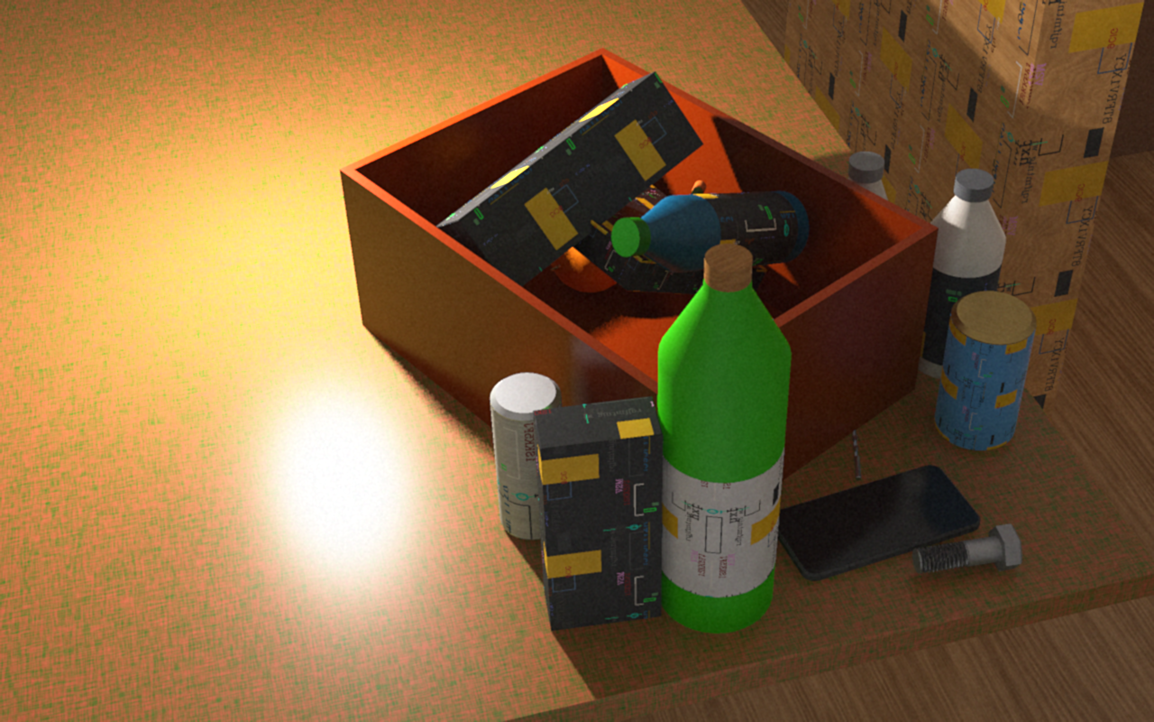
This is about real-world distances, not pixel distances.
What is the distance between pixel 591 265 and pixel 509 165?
5.09 inches

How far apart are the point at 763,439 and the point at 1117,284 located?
2.080m

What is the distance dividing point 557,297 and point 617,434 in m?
0.429

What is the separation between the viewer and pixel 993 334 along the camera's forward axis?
1235mm

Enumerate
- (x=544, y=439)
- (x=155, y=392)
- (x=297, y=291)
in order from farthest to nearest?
(x=297, y=291) → (x=155, y=392) → (x=544, y=439)

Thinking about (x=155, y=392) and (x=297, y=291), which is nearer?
(x=155, y=392)

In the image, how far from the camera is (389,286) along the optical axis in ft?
4.526

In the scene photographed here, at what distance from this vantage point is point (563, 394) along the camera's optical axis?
1.225 m

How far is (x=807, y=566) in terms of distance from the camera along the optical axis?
120.9cm

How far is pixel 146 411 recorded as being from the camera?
1377mm

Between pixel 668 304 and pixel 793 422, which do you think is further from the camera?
pixel 668 304

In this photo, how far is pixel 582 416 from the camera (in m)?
1.081

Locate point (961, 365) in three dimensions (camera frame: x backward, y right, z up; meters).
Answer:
(-1.261, 0.305, -0.003)

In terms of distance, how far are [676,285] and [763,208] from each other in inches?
3.75

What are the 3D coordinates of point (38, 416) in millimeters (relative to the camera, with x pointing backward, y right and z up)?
(-1376, -466, -48)

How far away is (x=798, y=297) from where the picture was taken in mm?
1425

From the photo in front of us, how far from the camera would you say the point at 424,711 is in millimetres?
1125
